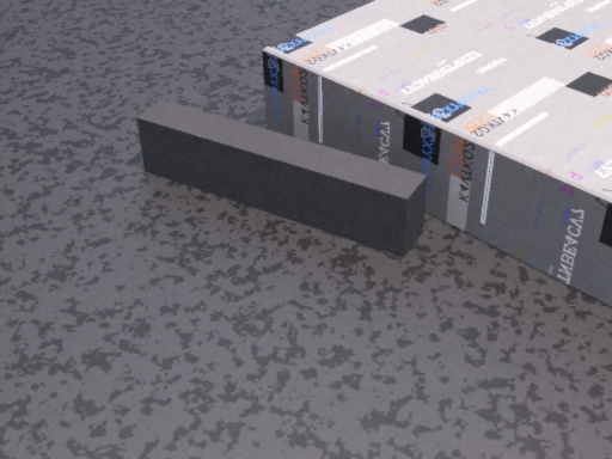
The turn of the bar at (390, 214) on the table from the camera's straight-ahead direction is 59 degrees.
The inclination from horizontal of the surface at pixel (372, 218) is 90 degrees.
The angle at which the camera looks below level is 37 degrees.
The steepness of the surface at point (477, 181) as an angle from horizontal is 90 degrees.
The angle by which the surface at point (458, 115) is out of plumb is 90 degrees.
